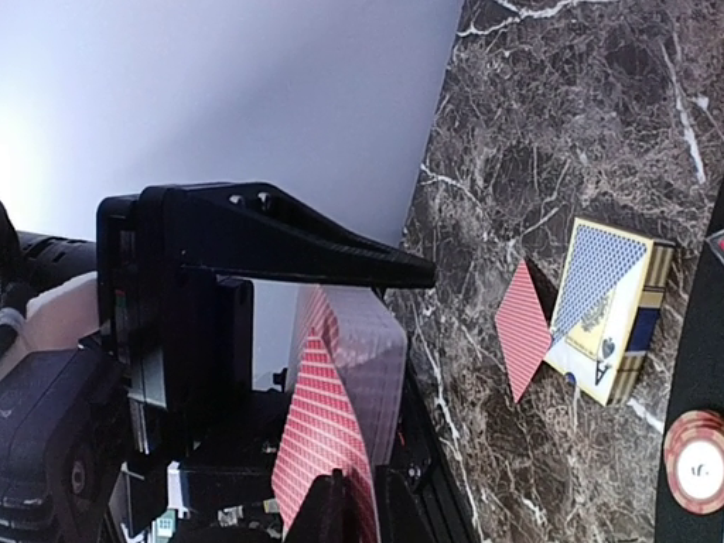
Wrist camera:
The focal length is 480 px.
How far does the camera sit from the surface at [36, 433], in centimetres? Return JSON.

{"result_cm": 7.1}

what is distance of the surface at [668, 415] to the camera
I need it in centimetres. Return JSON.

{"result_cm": 20.3}

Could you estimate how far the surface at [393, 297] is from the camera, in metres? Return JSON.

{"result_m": 0.619}

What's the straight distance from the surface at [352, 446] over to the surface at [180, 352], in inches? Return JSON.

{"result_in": 3.1}

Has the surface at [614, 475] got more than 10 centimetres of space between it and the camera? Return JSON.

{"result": true}

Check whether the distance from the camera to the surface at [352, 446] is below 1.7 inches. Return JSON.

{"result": false}

